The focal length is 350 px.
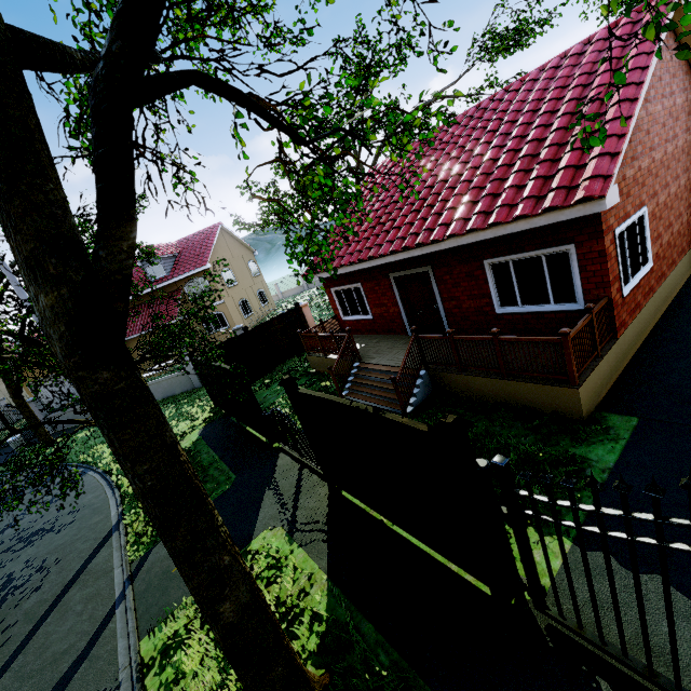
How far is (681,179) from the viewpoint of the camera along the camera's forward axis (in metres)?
9.36

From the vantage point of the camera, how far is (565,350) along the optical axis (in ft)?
19.7

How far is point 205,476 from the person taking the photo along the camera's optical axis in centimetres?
978

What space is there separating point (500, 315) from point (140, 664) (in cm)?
984

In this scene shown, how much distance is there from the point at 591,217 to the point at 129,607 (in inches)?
446

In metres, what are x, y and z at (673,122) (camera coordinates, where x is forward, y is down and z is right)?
(8.71, -5.62, 8.26)

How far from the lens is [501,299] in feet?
28.6

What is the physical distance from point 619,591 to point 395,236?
8.88 meters

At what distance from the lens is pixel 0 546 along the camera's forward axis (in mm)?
10531

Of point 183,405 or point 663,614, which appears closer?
point 663,614

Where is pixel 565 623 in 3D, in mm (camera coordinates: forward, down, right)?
(3689, 2969, 2346)

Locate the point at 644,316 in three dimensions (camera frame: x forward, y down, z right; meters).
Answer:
(7.97, -0.66, 6.89)

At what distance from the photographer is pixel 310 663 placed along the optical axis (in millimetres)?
4430

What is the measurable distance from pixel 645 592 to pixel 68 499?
610 inches

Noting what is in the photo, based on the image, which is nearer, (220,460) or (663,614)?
(663,614)

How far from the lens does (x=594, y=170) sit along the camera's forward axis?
19.7 ft

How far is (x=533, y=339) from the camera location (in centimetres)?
638

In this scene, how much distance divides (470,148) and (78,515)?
16.0 metres

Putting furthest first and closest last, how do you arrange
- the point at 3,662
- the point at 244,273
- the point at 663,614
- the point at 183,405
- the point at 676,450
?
1. the point at 244,273
2. the point at 183,405
3. the point at 3,662
4. the point at 676,450
5. the point at 663,614

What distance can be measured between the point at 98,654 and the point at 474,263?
35.5 feet

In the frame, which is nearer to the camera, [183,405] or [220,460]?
[220,460]

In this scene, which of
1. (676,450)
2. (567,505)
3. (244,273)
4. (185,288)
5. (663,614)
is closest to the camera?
(567,505)

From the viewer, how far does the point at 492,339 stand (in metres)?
7.06
